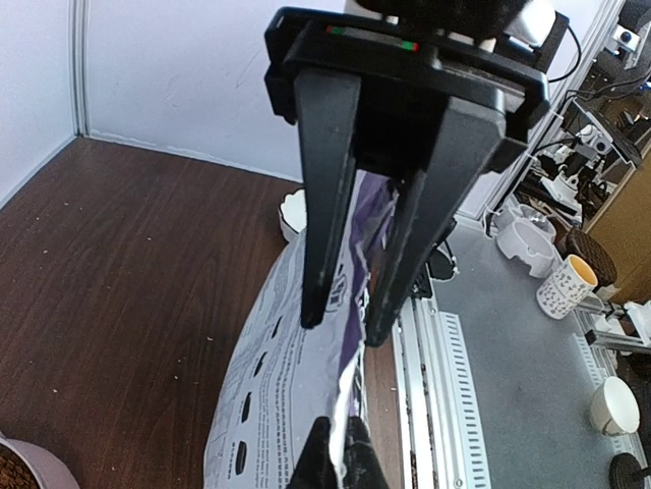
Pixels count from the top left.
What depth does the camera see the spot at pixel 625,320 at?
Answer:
Estimated at 0.718 m.
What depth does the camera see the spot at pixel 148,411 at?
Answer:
Estimated at 0.309 m.
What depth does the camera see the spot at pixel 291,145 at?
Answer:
Estimated at 0.699 m.
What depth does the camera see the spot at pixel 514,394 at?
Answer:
Estimated at 0.463 m.
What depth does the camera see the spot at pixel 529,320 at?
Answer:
Estimated at 0.599 m.
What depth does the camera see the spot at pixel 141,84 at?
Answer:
Estimated at 0.587 m.
